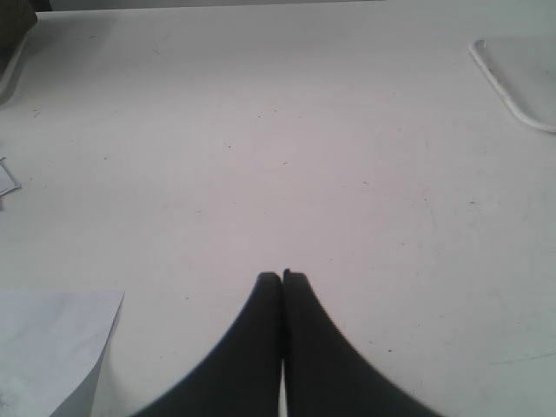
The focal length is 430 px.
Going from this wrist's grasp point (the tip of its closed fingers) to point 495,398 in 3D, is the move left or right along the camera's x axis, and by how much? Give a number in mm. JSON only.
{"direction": "right", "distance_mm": 110}

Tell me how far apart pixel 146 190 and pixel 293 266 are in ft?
0.46

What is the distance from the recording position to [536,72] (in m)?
0.47

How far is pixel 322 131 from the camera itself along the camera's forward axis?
40.2 cm

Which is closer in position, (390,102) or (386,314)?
(386,314)

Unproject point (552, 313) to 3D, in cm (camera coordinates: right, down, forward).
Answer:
(16.4, 7.4, 25.7)

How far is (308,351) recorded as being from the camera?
0.08m

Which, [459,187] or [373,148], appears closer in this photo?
[459,187]

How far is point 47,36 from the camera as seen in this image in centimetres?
57.0

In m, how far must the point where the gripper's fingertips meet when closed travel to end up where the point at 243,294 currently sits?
0.15

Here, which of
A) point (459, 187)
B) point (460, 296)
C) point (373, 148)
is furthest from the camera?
point (373, 148)

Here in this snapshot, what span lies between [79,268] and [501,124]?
1.244 ft

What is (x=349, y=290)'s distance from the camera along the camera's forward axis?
270 millimetres

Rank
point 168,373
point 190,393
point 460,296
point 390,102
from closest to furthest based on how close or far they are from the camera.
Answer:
point 190,393
point 168,373
point 460,296
point 390,102

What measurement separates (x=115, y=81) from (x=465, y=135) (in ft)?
1.21

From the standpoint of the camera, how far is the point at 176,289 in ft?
0.90

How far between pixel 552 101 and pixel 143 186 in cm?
39.8

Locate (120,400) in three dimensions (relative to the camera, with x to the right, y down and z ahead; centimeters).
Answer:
(-8.2, 11.0, 22.5)

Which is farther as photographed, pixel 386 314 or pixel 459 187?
pixel 459 187

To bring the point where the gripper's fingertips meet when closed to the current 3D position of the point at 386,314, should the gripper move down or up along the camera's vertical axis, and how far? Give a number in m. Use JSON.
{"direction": "down", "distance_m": 0.043}

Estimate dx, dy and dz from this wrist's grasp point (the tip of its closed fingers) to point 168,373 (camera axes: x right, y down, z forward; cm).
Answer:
(-6.0, 6.8, 11.4)

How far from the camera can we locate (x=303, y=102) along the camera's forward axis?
443mm

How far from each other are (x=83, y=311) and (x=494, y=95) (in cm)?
42.1

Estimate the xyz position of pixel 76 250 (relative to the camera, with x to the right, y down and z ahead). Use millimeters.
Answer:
(-139, 43, 298)

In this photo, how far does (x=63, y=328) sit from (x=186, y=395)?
0.23 m

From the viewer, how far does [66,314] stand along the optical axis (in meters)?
0.26

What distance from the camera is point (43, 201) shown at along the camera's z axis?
1.100ft
